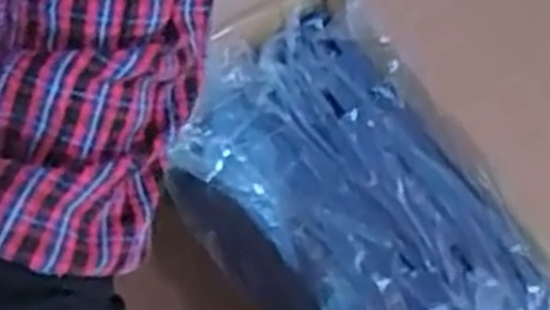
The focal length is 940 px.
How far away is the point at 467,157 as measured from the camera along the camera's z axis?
0.46 meters

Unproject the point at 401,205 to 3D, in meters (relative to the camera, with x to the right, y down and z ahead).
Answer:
(0.063, 0.025, 0.471)

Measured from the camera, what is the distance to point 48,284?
0.39 metres

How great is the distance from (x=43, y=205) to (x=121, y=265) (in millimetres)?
44

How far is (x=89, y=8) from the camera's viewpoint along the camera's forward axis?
359 mm

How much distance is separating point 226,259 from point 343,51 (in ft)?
0.50

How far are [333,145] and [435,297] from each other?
0.09 metres

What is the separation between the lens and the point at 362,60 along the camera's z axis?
0.50m

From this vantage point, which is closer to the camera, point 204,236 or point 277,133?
point 277,133

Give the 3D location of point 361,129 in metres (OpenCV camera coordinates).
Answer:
(0.044, -0.013, 0.482)

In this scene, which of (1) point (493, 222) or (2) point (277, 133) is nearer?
(1) point (493, 222)

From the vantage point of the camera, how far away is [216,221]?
56.4 cm

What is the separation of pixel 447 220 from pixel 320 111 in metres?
0.09

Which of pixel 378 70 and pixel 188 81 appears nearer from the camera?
pixel 188 81

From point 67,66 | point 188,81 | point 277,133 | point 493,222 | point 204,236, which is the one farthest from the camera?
point 204,236

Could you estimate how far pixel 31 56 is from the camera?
0.36 metres

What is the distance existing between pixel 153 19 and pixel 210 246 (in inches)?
9.25

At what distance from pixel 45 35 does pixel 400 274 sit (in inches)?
8.26

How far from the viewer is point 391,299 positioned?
465 millimetres

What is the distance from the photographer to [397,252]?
0.47 m

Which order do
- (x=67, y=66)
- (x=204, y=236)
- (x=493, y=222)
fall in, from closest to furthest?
(x=67, y=66), (x=493, y=222), (x=204, y=236)

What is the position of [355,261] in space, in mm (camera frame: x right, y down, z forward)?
(41, 54, 478)

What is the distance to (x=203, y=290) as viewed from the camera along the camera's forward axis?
583mm
